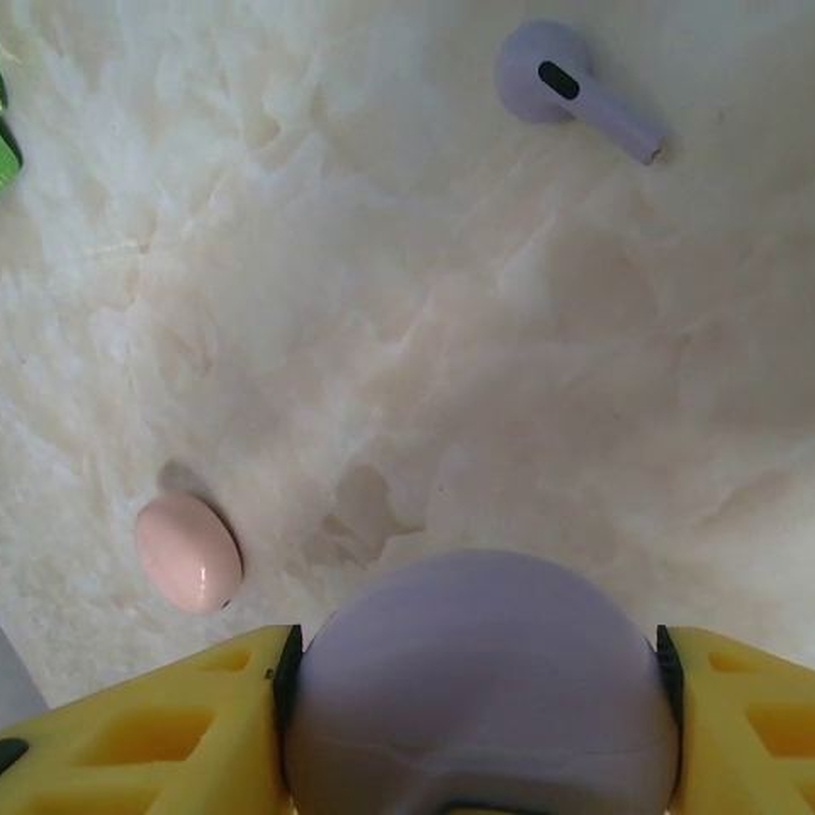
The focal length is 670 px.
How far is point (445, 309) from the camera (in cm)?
15.5
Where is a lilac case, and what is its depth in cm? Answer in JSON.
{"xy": [481, 690], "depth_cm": 7.4}
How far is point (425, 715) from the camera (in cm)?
7.4
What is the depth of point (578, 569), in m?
0.159
